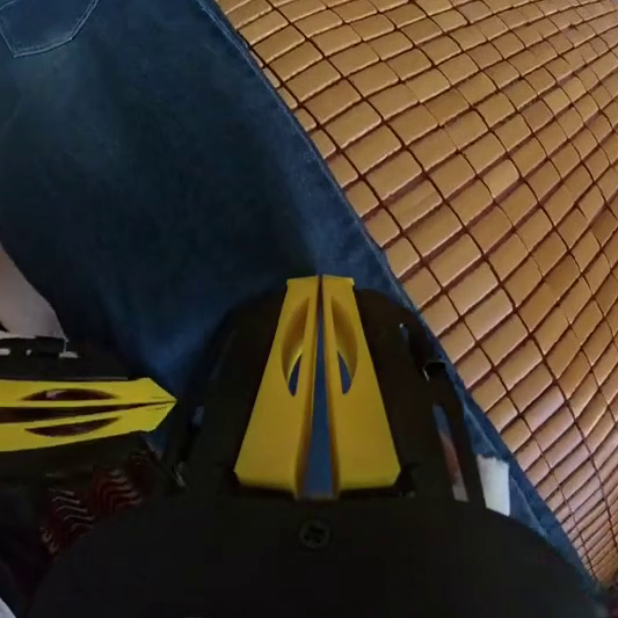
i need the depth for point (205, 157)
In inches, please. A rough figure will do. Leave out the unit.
8

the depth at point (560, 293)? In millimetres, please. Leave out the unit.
229

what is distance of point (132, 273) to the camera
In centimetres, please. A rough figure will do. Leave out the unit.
20

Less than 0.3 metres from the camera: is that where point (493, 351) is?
yes

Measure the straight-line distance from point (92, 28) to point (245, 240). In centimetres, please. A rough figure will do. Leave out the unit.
28

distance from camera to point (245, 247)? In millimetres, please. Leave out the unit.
204

